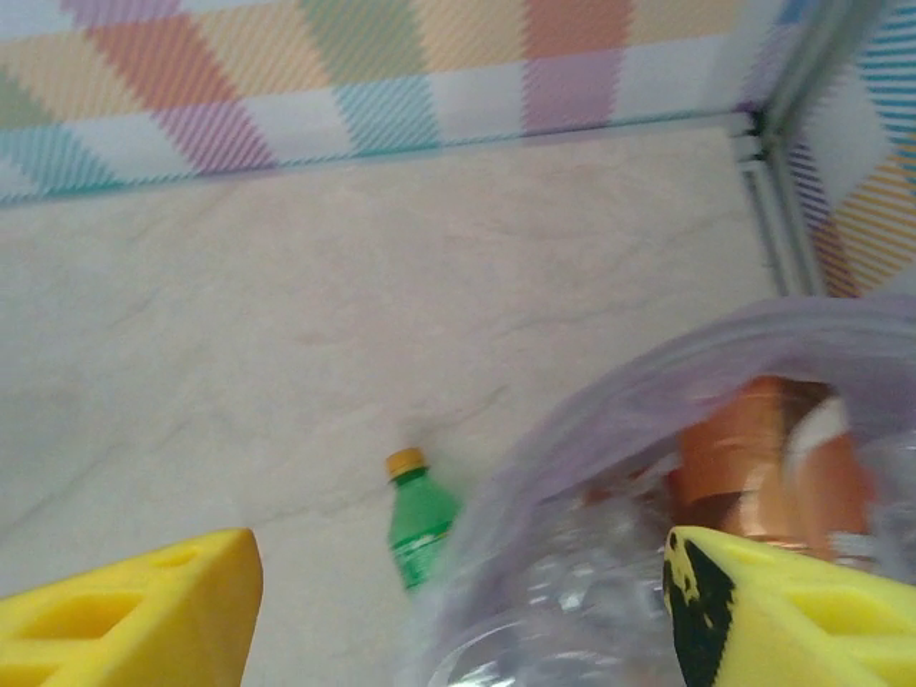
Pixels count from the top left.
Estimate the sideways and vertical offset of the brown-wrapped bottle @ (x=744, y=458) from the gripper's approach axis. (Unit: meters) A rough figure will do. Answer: right 0.10 m and down 0.05 m
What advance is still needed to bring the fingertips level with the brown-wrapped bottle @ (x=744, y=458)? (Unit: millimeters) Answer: approx. 87 mm
